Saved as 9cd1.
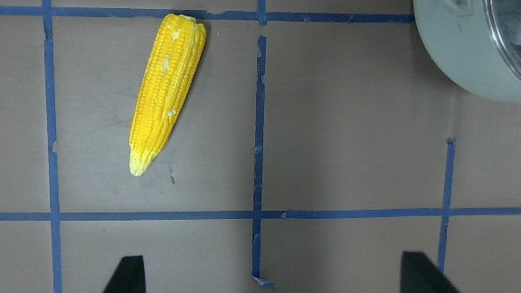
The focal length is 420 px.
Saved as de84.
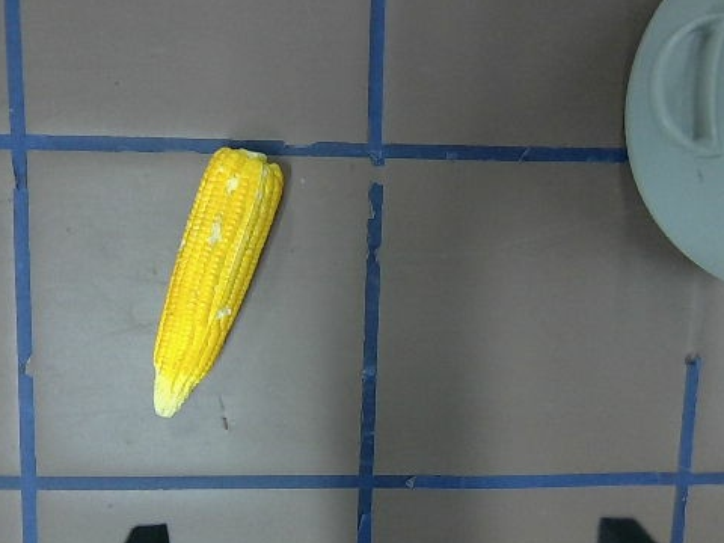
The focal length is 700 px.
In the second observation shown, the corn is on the left.
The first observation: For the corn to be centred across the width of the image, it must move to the right.
